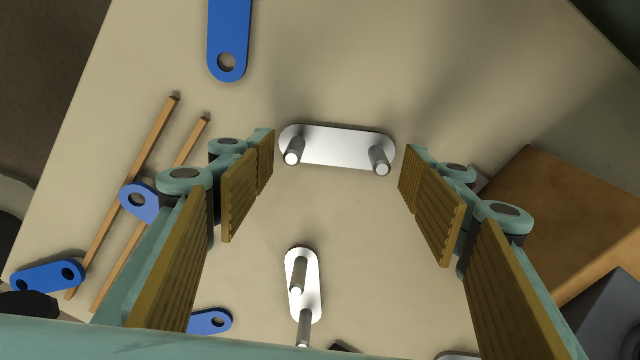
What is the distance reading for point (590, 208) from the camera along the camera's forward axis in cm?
16.8

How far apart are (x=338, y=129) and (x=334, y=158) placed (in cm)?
2.3

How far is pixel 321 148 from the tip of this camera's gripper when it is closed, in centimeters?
5.0

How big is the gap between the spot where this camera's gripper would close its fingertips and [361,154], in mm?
52

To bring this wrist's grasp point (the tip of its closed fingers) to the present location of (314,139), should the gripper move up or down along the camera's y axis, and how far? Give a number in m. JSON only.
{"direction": "up", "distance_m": 0.024}

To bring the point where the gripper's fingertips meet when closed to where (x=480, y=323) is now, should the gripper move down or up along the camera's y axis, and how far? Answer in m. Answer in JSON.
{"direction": "down", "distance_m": 0.053}

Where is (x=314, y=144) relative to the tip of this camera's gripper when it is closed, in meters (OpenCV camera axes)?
(-0.015, -0.021, 0.045)

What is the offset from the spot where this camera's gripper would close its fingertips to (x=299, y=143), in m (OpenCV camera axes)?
(-0.026, -0.019, 0.026)

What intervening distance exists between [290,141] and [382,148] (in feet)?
0.23

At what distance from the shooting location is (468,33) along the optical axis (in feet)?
0.71

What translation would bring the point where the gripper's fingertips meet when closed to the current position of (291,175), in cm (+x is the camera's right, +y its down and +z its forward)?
(-3.5, 0.3, 6.1)

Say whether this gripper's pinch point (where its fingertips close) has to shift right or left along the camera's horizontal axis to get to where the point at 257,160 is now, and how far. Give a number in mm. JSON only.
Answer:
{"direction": "left", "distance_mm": 46}

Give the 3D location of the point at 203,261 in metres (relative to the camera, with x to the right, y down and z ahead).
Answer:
(-0.045, 0.031, 0.122)

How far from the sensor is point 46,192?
27.7 centimetres

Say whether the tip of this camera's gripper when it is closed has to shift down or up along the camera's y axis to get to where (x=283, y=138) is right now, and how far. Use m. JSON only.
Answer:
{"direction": "up", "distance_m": 0.025}

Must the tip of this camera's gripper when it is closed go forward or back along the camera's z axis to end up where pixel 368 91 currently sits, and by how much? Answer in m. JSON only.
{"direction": "forward", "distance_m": 0.033}

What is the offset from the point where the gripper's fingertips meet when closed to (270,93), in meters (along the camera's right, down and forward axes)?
(-0.048, -0.058, 0.037)

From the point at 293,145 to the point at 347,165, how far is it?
53 millimetres

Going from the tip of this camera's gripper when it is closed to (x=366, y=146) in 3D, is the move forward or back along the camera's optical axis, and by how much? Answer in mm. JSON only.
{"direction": "forward", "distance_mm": 44}

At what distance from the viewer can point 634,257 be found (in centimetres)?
14.9
